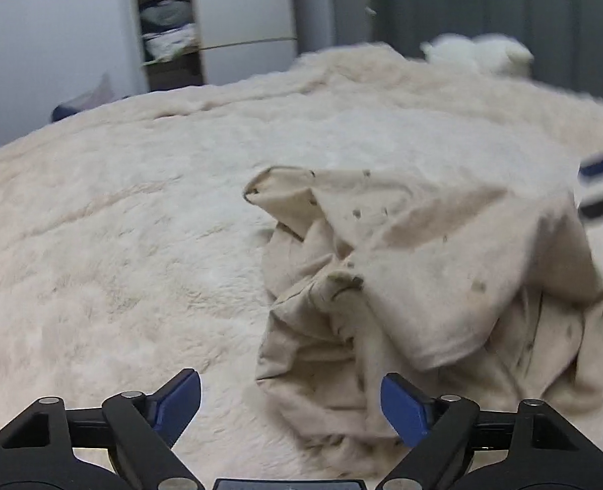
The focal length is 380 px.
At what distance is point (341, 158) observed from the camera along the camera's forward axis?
672 mm

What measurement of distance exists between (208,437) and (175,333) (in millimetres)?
118

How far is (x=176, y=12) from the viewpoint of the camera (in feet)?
6.588

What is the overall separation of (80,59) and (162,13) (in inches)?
24.62

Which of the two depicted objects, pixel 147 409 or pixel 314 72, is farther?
pixel 314 72

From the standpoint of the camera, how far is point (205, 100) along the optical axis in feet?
4.007

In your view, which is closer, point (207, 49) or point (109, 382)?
point (109, 382)

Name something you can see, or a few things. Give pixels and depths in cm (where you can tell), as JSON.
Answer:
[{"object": "bed", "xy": [76, 234], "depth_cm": 50.5}, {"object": "beige garment", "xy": [409, 279]}]

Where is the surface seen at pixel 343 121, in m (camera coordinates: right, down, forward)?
(0.103, -0.306, 0.890)

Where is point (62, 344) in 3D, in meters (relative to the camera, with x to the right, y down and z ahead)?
(-0.239, 0.092, 0.309)

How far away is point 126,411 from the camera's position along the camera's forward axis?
0.081 meters

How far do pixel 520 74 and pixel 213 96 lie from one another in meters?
1.094

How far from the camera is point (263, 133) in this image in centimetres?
85.5

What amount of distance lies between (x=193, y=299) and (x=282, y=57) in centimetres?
230.3

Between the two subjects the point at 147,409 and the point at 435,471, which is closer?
the point at 435,471

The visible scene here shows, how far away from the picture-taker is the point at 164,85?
7.073ft

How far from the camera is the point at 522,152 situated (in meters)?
0.664

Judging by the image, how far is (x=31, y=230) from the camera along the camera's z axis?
534mm
